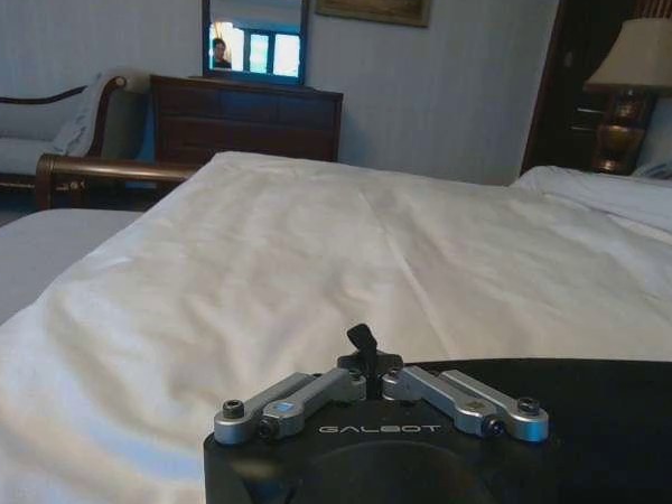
Give me the range from the camera to the spot at (99, 91). Measure in centimetres.
Answer: 240
Q: distance between the spot at (99, 91) and the spot at (434, 189) (centimetres)?
Answer: 211
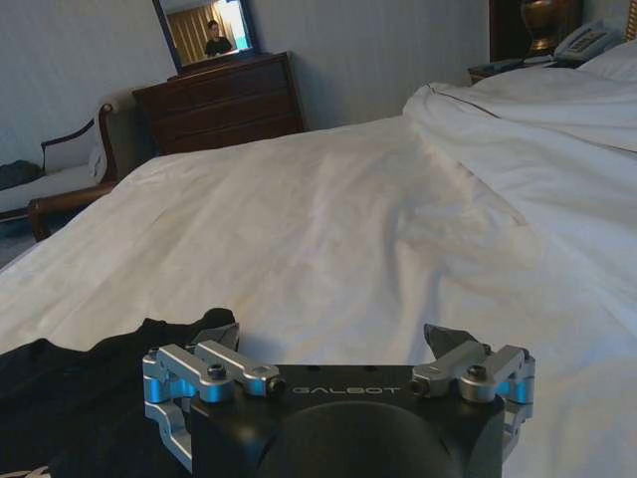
Give me the range from the camera to the spot at (582, 195). Measure in centimetres.
Answer: 49
Q: distance between the spot at (251, 68) and the spot at (589, 286) (centimetres)?
Answer: 272
